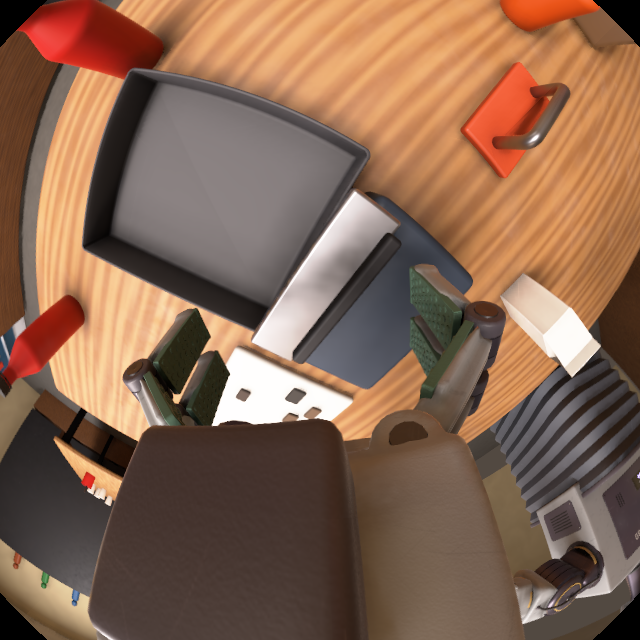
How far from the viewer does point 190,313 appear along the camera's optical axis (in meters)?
0.121

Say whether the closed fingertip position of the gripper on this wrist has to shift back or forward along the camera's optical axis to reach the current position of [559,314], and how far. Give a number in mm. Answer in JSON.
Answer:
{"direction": "forward", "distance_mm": 48}

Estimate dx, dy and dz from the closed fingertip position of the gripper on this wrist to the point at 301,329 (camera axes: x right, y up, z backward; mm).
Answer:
(-7, -3, -56)

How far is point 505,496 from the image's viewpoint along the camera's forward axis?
2604 millimetres

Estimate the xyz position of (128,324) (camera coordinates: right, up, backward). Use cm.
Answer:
(-26.0, -0.6, -27.5)

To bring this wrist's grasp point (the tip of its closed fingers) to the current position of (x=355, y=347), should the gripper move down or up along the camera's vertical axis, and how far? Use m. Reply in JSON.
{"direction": "down", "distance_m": 0.021}

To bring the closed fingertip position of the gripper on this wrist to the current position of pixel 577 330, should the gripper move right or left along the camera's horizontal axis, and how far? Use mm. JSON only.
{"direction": "right", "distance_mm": 275}

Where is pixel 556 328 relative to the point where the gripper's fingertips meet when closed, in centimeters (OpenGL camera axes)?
(25.4, -0.5, -4.7)

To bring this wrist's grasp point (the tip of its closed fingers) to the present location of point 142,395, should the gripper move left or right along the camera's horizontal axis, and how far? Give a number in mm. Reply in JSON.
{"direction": "left", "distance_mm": 63}

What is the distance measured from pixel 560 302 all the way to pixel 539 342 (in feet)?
0.177

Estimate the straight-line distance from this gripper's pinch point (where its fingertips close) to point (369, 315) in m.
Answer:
0.087

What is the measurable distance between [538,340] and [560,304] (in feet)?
0.165

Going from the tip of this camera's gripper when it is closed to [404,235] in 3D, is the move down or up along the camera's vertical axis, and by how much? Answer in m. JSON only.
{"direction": "up", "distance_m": 0.066}

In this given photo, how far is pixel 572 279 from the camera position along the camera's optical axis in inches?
9.99

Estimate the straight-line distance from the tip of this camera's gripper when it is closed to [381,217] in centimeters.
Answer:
8.3

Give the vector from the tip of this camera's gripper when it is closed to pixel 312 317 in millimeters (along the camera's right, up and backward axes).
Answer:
(1, 6, -51)

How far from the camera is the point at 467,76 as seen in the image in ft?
0.439

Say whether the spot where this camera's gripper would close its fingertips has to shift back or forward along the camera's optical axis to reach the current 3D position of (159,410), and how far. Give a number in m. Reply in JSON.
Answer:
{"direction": "back", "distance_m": 0.070}

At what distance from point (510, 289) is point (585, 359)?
13.4 centimetres

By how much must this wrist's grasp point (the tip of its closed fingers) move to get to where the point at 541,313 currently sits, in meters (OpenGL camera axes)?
(0.251, 0.011, -0.068)
